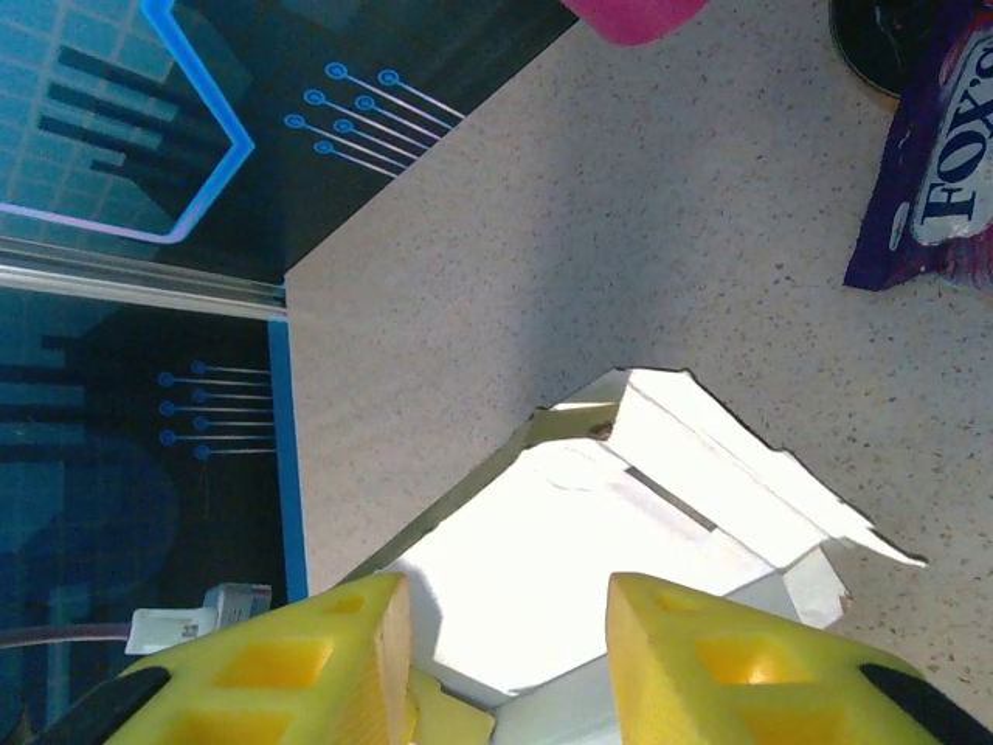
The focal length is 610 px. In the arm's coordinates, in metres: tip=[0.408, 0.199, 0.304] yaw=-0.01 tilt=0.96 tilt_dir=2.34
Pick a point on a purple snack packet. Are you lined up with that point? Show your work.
Purple snack packet: pixel (928, 216)
Going straight down, the gripper lands at: (848, 528)
Error right in the image ≈ 0.022 m
Error up in the image ≈ 0.134 m
Image right, in the arm's axes = (cos(yaw), sin(yaw)) = (cos(-0.01), sin(-0.01)) = (1.000, -0.010)
Image up, in the arm's axes = (-sin(yaw), cos(yaw)) = (0.010, 1.000)
Move = error right · image right + error up · image up = 0.022 · (1.000, -0.010) + 0.134 · (0.010, 1.000) = (0.023, 0.134) m
New position = tip + move = (0.408, 0.199) + (0.023, 0.134) = (0.431, 0.333) m
Length of the move = √(0.023² + 0.134²) = 0.136 m
Lined up (within 0.02 m)? 0.136 ≥ 0.02, so no
